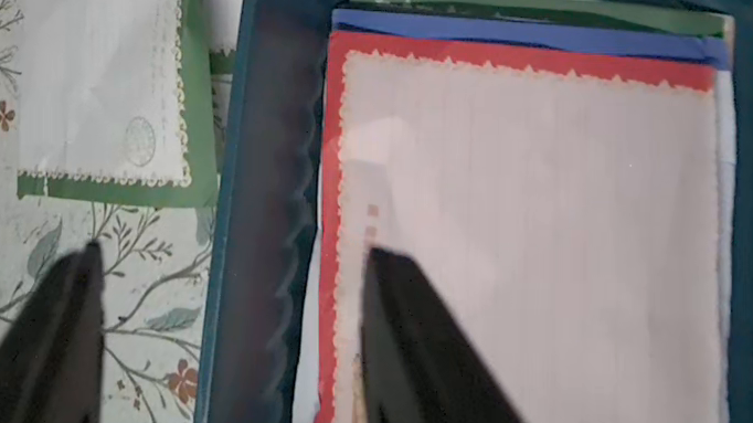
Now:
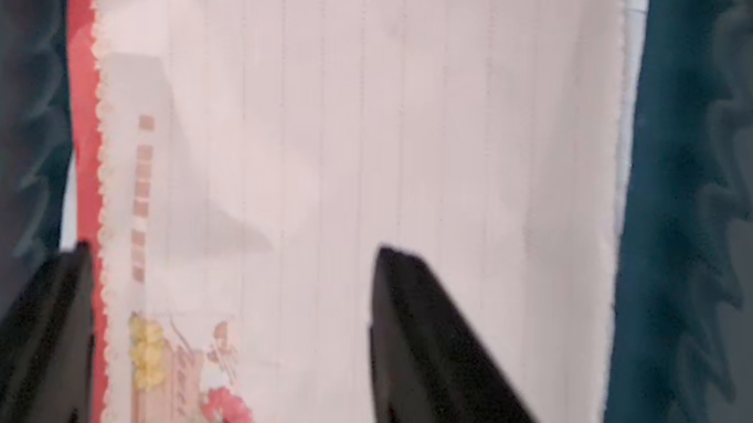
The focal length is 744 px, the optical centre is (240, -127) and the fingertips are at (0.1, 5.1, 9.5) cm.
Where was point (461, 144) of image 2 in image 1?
[599, 248]
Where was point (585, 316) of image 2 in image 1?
[700, 398]
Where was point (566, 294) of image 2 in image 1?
[684, 376]
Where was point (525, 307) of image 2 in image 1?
[651, 382]
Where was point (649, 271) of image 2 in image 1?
[752, 370]
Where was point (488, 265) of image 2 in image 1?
[621, 344]
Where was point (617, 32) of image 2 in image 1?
[711, 176]
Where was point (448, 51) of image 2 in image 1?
[587, 178]
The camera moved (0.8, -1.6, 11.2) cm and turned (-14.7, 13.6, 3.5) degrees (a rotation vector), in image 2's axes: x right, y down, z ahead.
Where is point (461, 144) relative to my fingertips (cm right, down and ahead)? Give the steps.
In image 1: (599, 248)
Lens distortion: small, but non-square pixels can throw off triangulation
Depth ≈ 16.1 cm
Right of the camera ≈ 4.8 cm
Down from the camera ≈ 5.5 cm
From the fingertips = (right, down, depth) − fingertips = (4.8, 5.5, 16.1) − (0.1, 5.1, 9.5) = (4.7, 0.4, 6.6) cm
Between the fingers? no
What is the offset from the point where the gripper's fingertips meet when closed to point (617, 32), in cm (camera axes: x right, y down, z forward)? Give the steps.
In image 1: (711, 176)
Lens distortion: small
Without the rotation = (711, 176) rotated by (14.7, -13.6, -3.5) degrees = (482, -69)
Parallax in x = 482 − 617 = -135 px
Pixels from centre = 482 − 240 = 242 px
Depth = (focal length × move right − pixels from centre × move ahead) ÷ parallax = (744 × 0.8 − 242 × 11.2) ÷ (-135) = (595.2 − 2710.4) ÷ (-135) = -2115.2 ÷ (-135) = 15.7 cm
Right of the camera ≈ 8.0 cm
Down from the camera ≈ 3.1 cm
From the fingertips = (right, down, depth) − fingertips = (8.0, 3.1, 15.7) − (0.1, 5.1, 9.5) = (7.9, -2.0, 6.2) cm
Between the fingers? no
